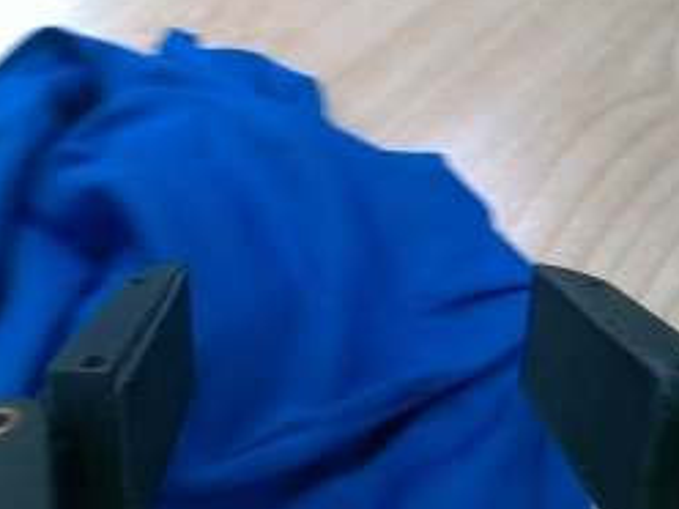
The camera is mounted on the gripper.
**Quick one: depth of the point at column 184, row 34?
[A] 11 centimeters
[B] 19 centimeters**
B

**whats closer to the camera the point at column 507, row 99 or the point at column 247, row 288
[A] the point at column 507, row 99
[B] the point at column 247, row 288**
B

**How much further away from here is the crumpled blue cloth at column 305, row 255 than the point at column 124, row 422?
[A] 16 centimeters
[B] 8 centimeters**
B

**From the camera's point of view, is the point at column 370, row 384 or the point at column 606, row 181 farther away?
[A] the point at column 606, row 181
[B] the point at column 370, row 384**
A

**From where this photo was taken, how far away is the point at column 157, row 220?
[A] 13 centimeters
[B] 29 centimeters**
A

